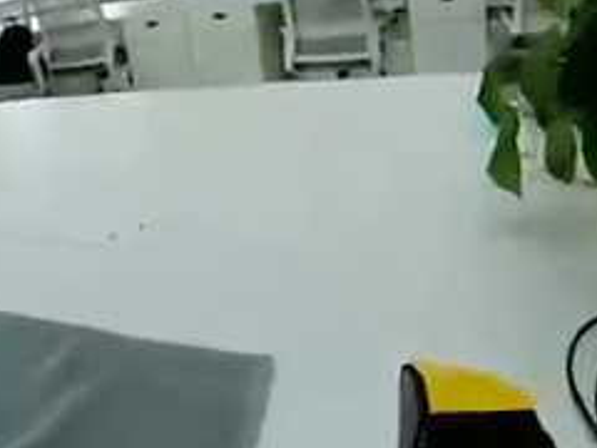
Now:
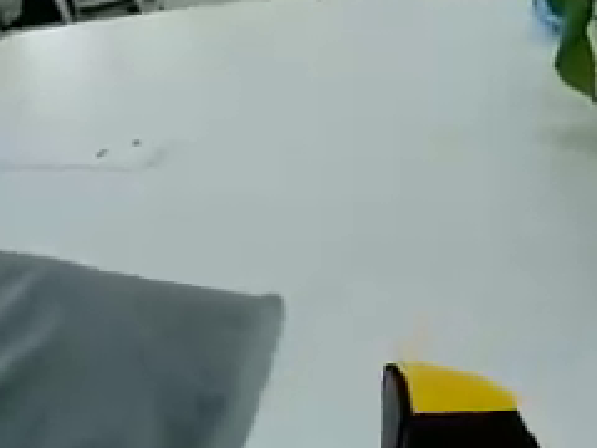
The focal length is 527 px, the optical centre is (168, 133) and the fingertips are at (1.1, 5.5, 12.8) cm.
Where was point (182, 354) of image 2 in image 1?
[189, 407]
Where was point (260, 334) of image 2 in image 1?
[255, 388]
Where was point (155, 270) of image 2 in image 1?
[167, 336]
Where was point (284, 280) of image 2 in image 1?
[271, 341]
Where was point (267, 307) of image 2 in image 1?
[260, 365]
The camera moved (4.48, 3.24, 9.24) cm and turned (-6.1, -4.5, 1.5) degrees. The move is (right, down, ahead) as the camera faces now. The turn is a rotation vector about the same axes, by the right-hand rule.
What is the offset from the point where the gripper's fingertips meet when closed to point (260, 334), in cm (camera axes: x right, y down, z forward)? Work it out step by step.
Match in image 1: (255, 388)
Lens distortion: too large to triangulate
Depth ≈ 25.4 cm
Right of the camera ≈ 4.8 cm
Down from the camera ≈ 10.3 cm
Offset = (right, down, depth) − fingertips = (4.8, 10.3, 25.4) − (1.1, 5.5, 12.8) = (3.7, 4.8, 12.6) cm
Is that point where the fingertips would close? no
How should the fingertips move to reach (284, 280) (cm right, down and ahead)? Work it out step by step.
Match in image 1: (271, 341)
Lens distortion: too large to triangulate
Depth ≈ 28.7 cm
Right of the camera ≈ 6.6 cm
Down from the camera ≈ 8.4 cm
Offset = (right, down, depth) − fingertips = (6.6, 8.4, 28.7) − (1.1, 5.5, 12.8) = (5.5, 2.9, 15.9) cm
Is that point where the fingertips would close? no
